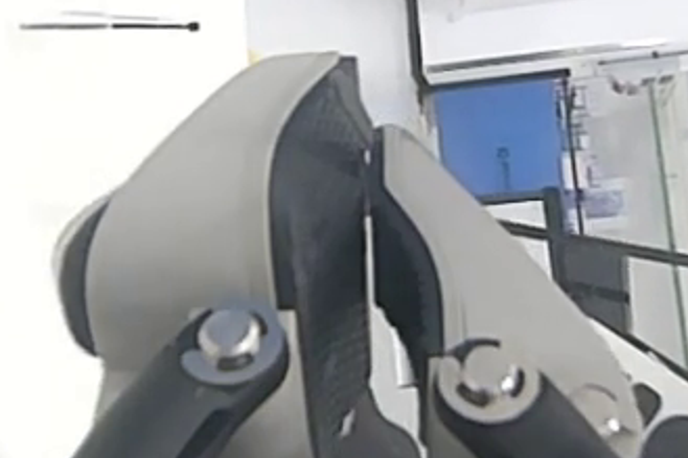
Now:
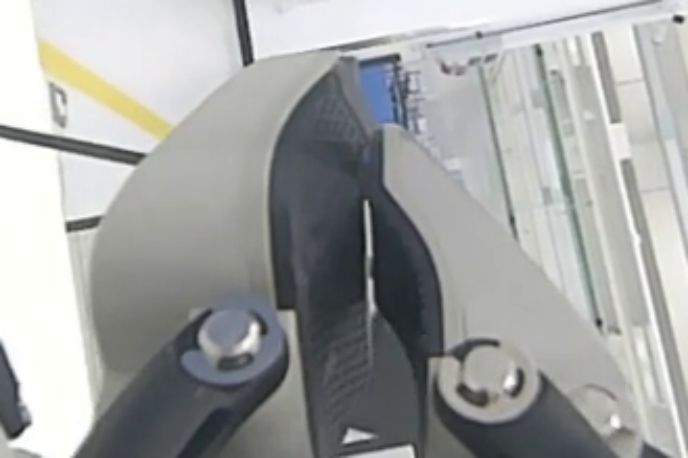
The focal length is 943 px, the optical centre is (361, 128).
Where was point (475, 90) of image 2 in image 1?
[644, 111]
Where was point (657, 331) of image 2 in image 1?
out of view
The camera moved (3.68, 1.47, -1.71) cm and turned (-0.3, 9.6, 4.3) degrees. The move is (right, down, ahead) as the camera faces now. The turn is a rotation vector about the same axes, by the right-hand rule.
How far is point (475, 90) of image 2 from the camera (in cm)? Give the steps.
Match in image 1: (644, 111)
Lens distortion: small
With the camera's turn undone = (644, 111) rotated by (0.3, -9.6, -4.3) degrees = (477, 92)
Parallax in x = 477 - 475 = 2 px, too small to triangulate
Estimated depth ~ 520.7 cm
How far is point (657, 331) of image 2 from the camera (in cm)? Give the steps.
Match in image 1: out of view, so can't triangulate
Estimated depth ~ 514.2 cm
